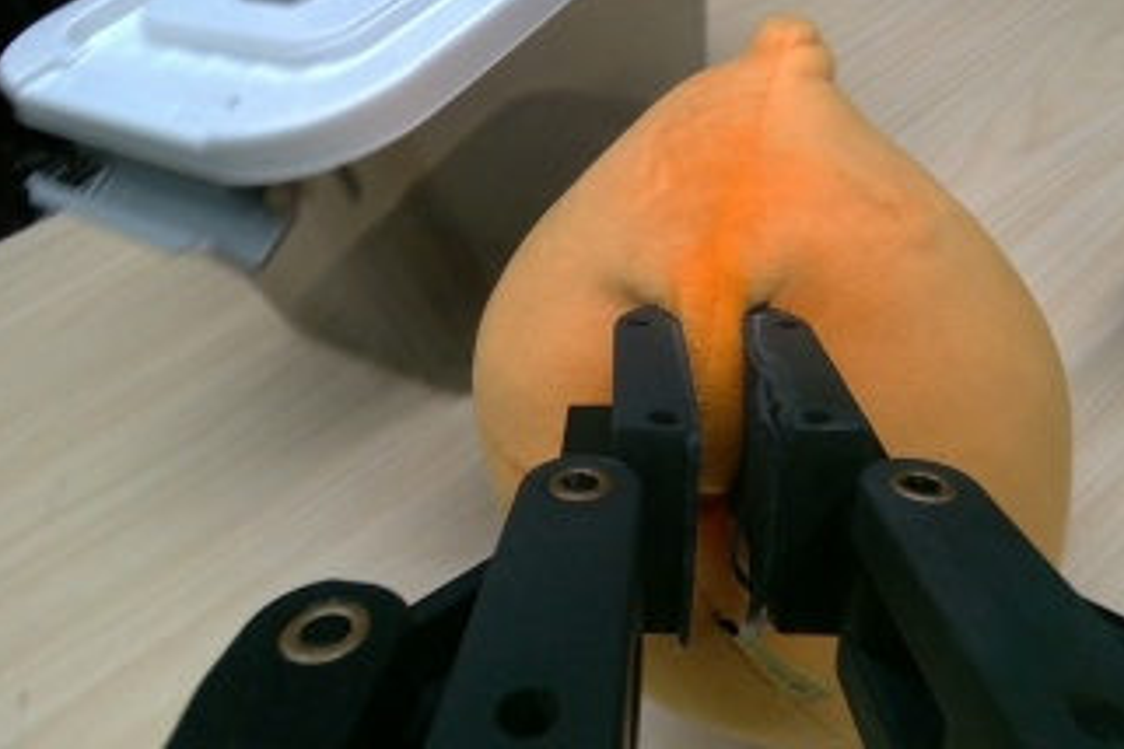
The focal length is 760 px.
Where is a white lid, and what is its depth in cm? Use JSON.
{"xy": [246, 92], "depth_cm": 19.4}
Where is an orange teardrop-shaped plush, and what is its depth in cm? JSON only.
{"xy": [751, 201], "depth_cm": 11.7}
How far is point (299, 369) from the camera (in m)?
0.31
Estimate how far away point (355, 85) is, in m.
0.18
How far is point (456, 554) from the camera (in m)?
0.24
